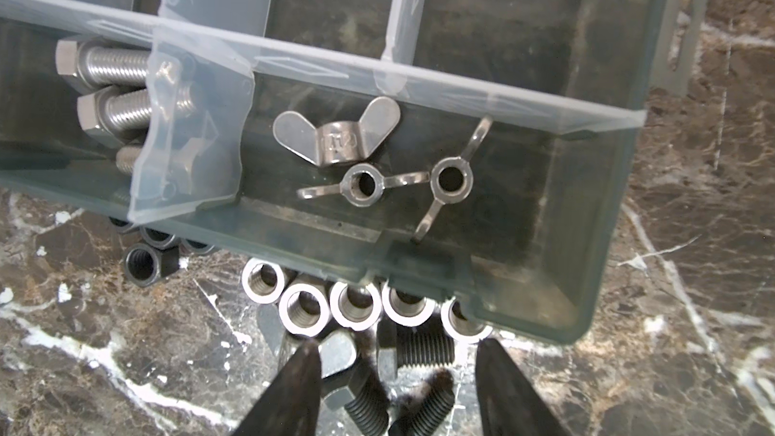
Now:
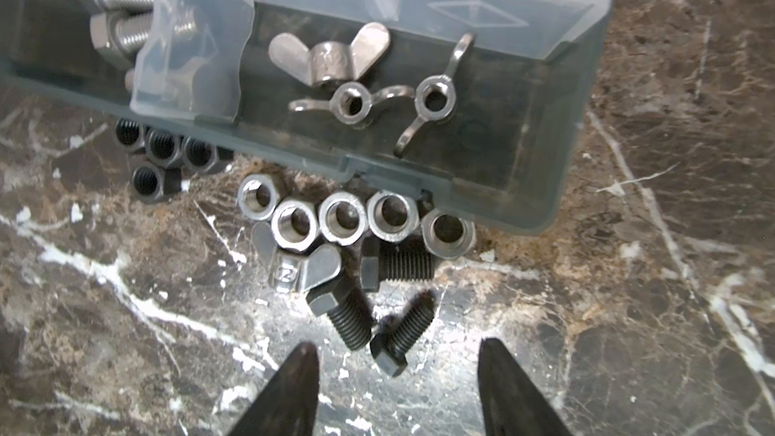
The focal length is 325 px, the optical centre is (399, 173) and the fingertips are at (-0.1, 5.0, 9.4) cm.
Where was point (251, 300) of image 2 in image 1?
[257, 382]
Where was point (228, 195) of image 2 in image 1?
[230, 273]
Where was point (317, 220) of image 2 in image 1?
[329, 303]
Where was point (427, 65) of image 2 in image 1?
[439, 136]
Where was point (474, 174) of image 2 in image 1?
[492, 249]
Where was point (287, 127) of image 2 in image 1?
[292, 203]
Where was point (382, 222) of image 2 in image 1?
[397, 306]
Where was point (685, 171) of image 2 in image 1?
[706, 243]
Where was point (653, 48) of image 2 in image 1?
[670, 119]
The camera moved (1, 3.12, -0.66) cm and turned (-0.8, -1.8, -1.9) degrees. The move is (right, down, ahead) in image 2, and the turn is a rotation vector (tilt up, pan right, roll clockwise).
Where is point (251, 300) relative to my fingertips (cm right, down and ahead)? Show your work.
Same point in image 1: (257, 382)
Lens distortion: small
With the camera's turn undone = (257, 382) rotated by (0.8, 1.8, 1.9) degrees = (264, 368)
Disparity in y = 368 - 300 = 68 px
Pixels from centre = 368 - 173 = 195 px
Depth = (focal length * move down - pixels from centre * move ahead) / disparity = (325 * 3.12 - 195 * (-0.66)) / 68 = (1014 - (-128.7)) / 68 = 1142.7 / 68 = 16.8 cm
Right of the camera ~ -7.7 cm
Down from the camera ~ 6.2 cm
From the fingertips = (right, down, depth) - fingertips = (-7.7, 6.2, 16.8) - (-0.1, 5.0, 9.4) = (-7.6, 1.2, 7.4) cm
Between the fingers? no
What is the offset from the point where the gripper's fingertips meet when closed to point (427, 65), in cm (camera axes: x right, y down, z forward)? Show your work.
Same point in image 1: (439, 136)
Lens distortion: small
With the camera's turn undone = (439, 136) rotated by (0.8, 1.8, 1.9) degrees = (451, 133)
Disparity in y = 133 - 65 = 68 px
Pixels from centre = 133 - 173 = -40 px
Depth = (focal length * move down - pixels from centre * move ahead) / disparity = (325 * 3.12 - (-40) * (-0.66)) / 68 = (1014 - 26.4) / 68 = 987.6 / 68 = 14.5 cm
Right of the camera ~ 1.2 cm
Down from the camera ~ -4.5 cm
From the fingertips = (right, down, depth) - fingertips = (1.2, -4.5, 14.5) - (-0.1, 5.0, 9.4) = (1.3, -9.5, 5.1) cm
Between the fingers? no
